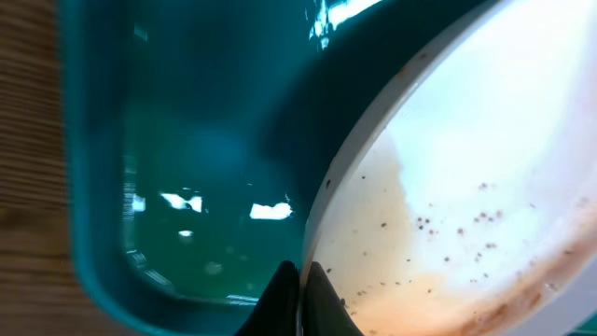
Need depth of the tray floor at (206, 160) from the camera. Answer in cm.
12.0
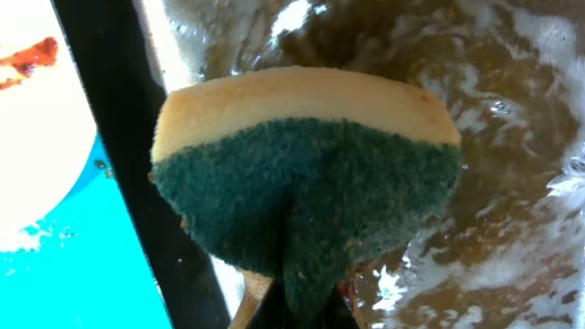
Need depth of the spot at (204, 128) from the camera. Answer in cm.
7.4
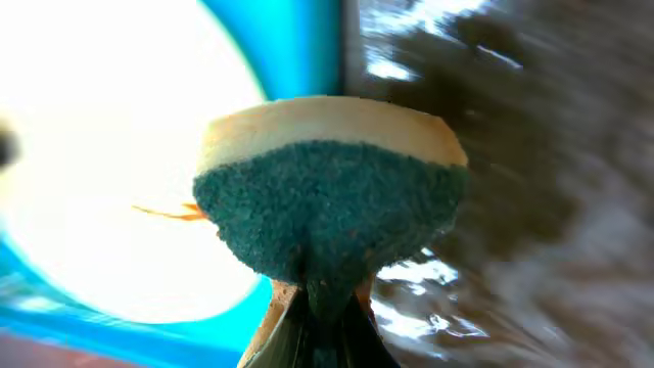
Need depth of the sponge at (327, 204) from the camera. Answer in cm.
7.4
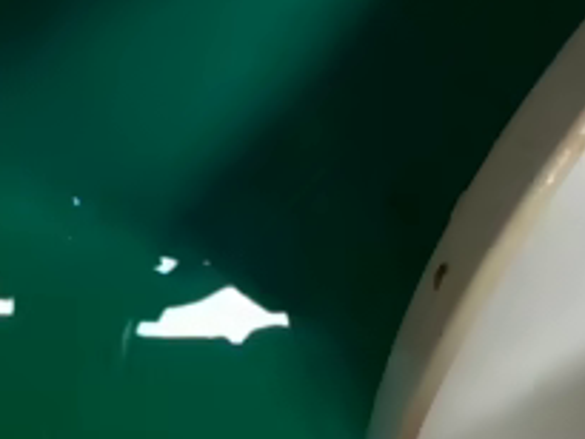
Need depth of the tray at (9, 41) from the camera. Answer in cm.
9.1
